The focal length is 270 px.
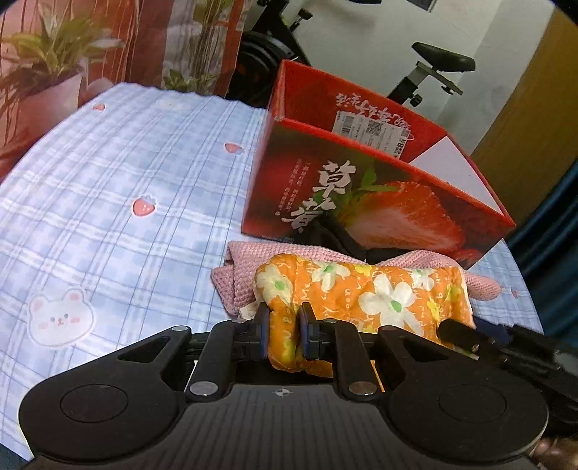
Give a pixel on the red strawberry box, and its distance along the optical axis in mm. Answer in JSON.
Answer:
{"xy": [379, 192], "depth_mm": 218}

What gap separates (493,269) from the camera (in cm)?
38.8

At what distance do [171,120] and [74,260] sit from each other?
0.272 m

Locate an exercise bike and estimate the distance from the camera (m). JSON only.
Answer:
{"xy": [434, 69], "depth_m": 0.705}

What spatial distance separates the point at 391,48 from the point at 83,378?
1.372 m

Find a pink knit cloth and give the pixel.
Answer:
(246, 275)

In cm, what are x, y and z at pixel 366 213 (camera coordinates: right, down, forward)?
(7.6, -2.9, 23.7)

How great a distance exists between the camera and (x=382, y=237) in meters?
0.258

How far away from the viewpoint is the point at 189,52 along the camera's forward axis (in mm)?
582

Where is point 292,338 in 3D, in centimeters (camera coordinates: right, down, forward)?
(0.5, 5.0, 14.0)

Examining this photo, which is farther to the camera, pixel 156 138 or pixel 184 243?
pixel 156 138

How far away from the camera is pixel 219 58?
2.367 feet

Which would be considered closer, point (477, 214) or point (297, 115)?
point (477, 214)

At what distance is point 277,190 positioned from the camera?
223 millimetres

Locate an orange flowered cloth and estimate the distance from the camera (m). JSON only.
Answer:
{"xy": [365, 293], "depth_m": 0.180}

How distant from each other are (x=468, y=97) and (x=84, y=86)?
1.280 m

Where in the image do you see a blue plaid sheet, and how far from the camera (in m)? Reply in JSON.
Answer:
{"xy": [119, 188], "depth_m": 0.253}

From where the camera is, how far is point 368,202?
8.94 inches

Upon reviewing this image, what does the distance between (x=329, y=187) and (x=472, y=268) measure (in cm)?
32.3

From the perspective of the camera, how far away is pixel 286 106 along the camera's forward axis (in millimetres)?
369

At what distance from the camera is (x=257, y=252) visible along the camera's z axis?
0.217 metres

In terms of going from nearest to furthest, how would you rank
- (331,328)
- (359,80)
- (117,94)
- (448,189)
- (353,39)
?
(331,328), (448,189), (117,94), (353,39), (359,80)
